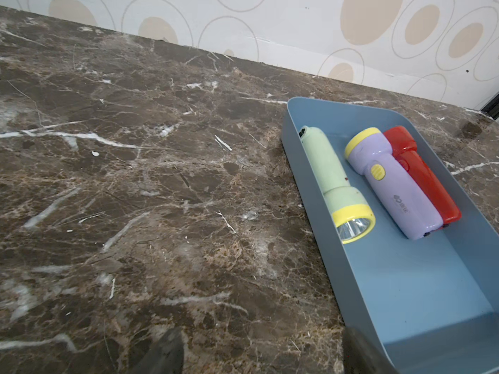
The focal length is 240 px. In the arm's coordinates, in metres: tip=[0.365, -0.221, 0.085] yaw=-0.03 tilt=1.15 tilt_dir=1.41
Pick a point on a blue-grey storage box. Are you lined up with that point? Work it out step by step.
Blue-grey storage box: pixel (442, 298)
Going straight down, the gripper lands at: (230, 365)
Offset right in the picture: about 0.196 m
Offset up in the picture: about 0.056 m
Picture right, in the arm's axes = (cos(yaw), sin(yaw)) = (cos(-0.03), sin(-0.03)) = (1.000, -0.030)
Picture up, in the arm's axes = (-sin(yaw), cos(yaw)) = (0.030, 1.000)
Move = offset right * picture right + offset up * picture up = 0.196 * (1.000, -0.030) + 0.056 * (0.030, 1.000) = (0.198, 0.050) m
Goal = tip + move = (0.365, -0.221) + (0.198, 0.050) = (0.563, -0.171) m
Distance to move = sqrt(0.198^2 + 0.050^2) = 0.204 m
Lined up (within 0.02 m)? 0.204 >= 0.02, so no
